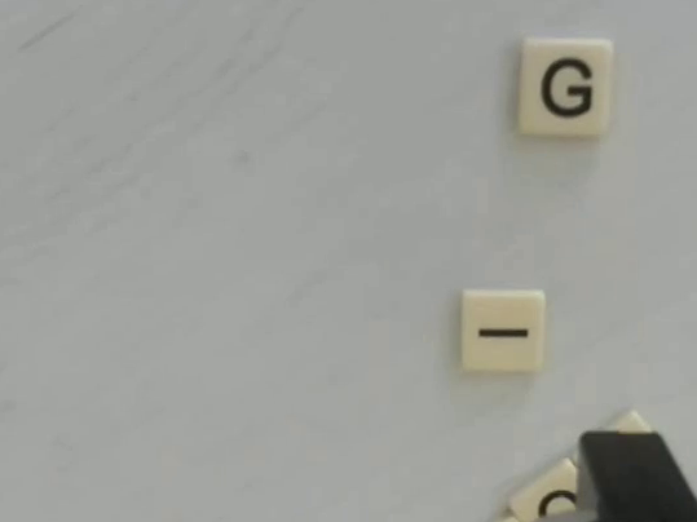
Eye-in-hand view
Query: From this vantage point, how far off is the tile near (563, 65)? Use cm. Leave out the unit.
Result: 19.3
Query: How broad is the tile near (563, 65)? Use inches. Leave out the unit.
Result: 0.7
